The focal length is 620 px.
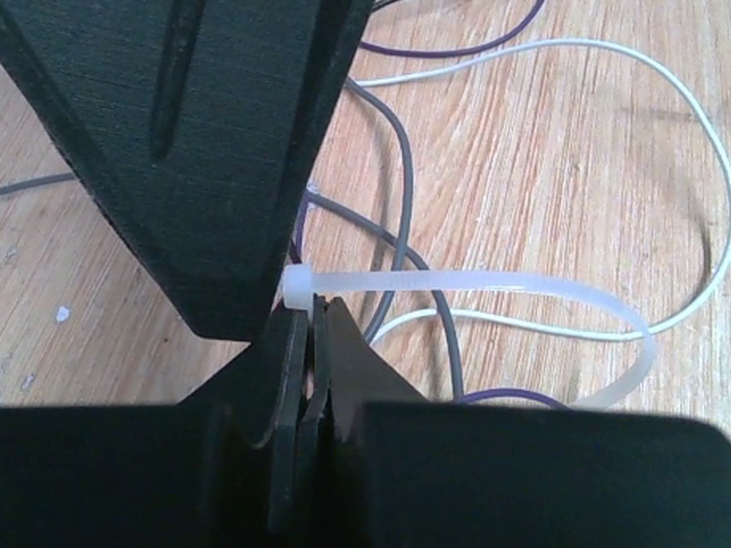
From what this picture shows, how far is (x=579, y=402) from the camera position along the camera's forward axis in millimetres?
165

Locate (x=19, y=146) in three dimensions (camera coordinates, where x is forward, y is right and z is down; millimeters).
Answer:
(225, -133, -49)

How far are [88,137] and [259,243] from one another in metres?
0.03

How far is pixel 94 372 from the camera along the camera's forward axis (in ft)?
0.60

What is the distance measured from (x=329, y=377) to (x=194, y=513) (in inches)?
2.41

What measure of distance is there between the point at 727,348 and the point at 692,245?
1.17 inches

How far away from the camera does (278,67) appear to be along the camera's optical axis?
8.8cm

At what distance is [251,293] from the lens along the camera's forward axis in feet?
0.33

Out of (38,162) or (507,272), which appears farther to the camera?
(38,162)

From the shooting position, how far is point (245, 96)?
0.287 feet

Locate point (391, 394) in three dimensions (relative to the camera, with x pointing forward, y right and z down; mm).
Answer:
(87, 3, 17)

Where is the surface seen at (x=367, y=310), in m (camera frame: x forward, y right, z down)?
(0.181, 0.000, 0.010)

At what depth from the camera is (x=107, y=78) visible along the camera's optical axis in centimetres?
7.9

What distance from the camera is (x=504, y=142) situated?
0.657 feet

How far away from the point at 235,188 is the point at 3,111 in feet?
0.64

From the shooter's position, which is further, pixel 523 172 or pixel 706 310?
pixel 523 172

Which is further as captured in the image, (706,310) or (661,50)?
(661,50)

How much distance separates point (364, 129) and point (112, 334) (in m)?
0.11

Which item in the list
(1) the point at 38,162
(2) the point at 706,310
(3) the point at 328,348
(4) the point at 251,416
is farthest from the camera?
(1) the point at 38,162

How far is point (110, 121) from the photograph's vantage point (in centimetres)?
8.2

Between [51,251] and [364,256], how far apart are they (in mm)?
107

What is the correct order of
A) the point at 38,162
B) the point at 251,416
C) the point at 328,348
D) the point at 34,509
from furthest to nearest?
1. the point at 38,162
2. the point at 328,348
3. the point at 251,416
4. the point at 34,509

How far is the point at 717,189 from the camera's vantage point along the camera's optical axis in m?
0.18
